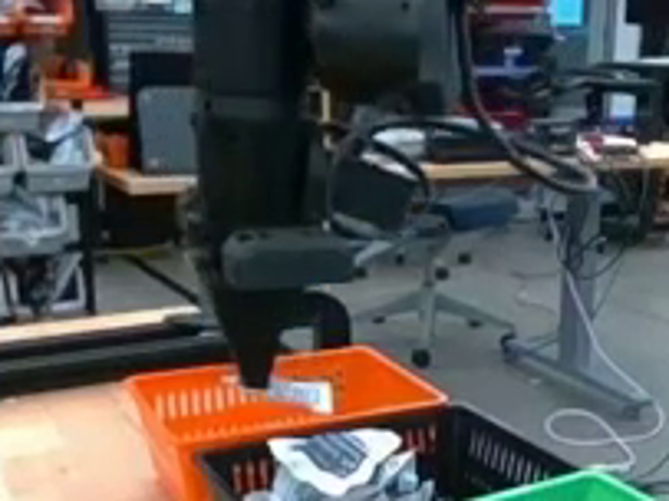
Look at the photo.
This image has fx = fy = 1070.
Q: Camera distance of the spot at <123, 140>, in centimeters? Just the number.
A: 246.4
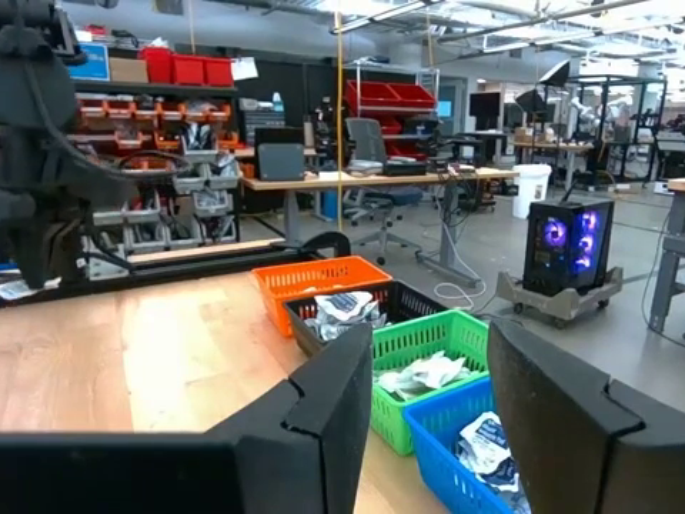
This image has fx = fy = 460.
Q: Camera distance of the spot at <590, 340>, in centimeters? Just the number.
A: 207.0
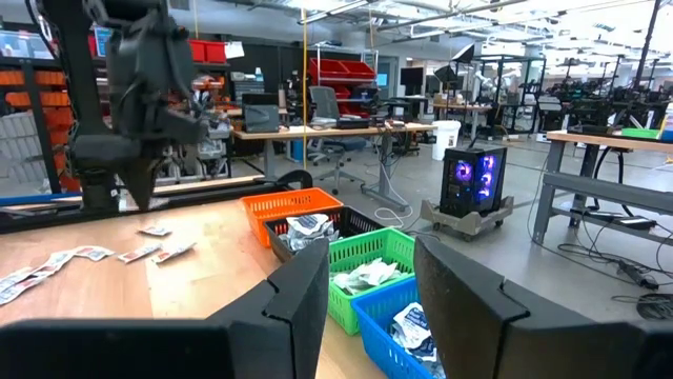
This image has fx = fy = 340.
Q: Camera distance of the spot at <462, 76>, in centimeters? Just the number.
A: 476.4
